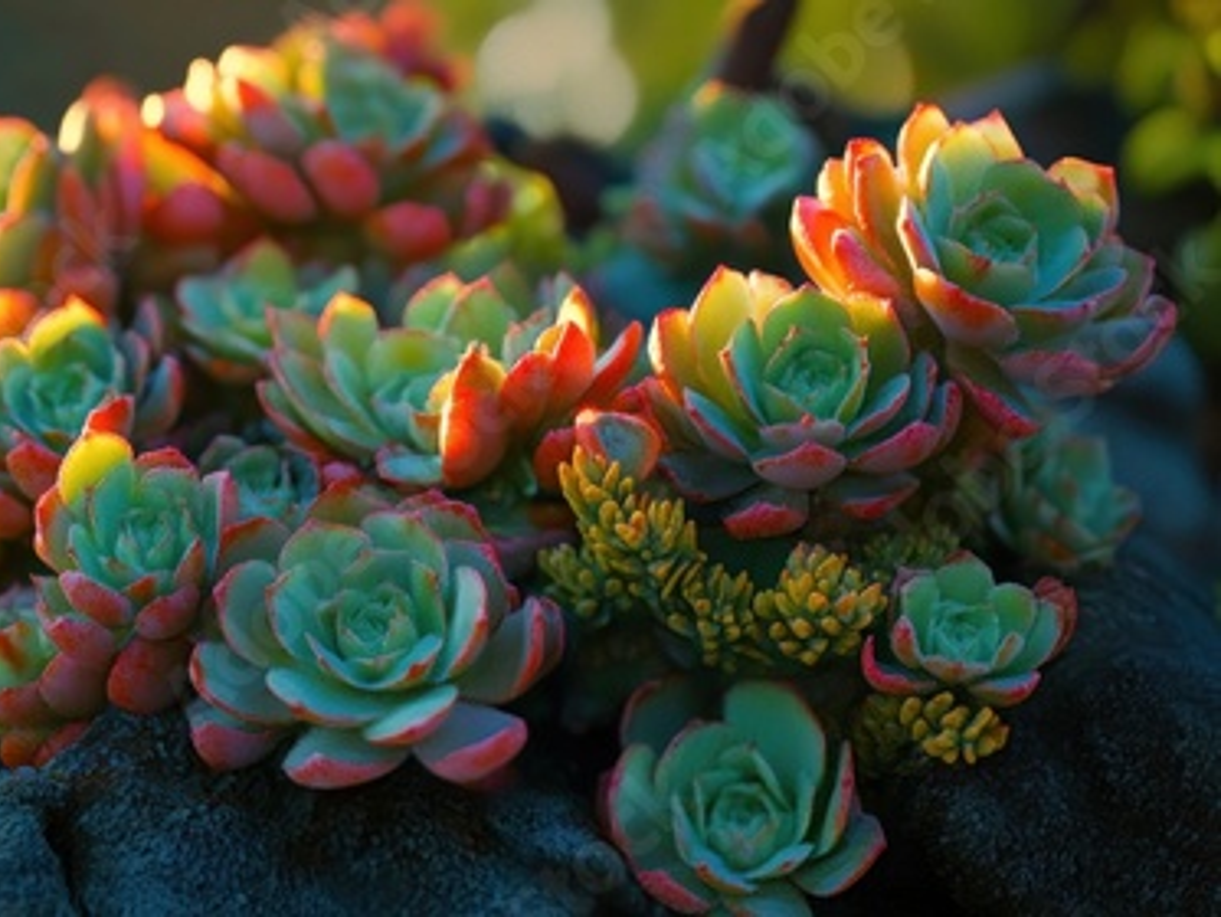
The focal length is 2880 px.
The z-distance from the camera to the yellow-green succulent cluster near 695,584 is 565 mm.
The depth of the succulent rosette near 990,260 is 559 mm.
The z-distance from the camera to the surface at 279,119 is 676 mm.
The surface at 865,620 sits 554 mm from the camera.
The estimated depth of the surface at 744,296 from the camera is 575 mm.
